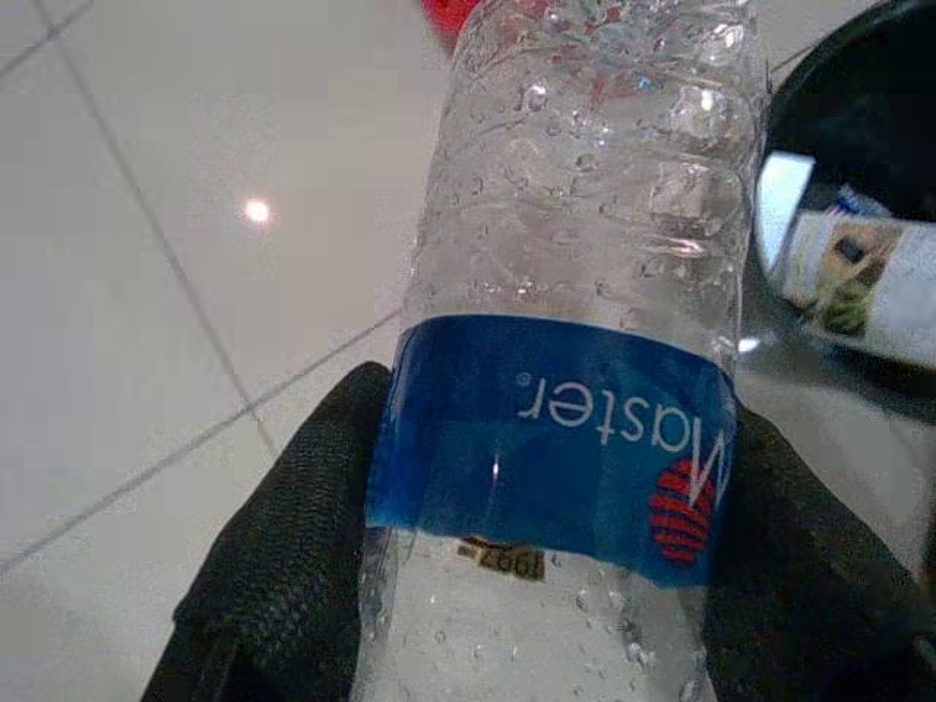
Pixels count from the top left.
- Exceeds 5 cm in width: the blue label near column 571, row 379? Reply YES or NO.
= NO
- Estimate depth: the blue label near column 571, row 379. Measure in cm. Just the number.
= 6.9
